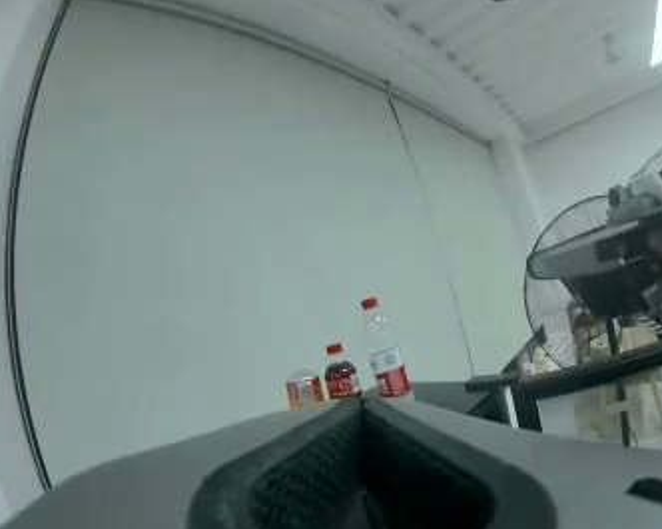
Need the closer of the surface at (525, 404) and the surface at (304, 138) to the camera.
the surface at (525, 404)

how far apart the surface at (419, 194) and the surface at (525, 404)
about 1.255 m

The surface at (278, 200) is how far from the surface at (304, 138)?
about 0.318 m

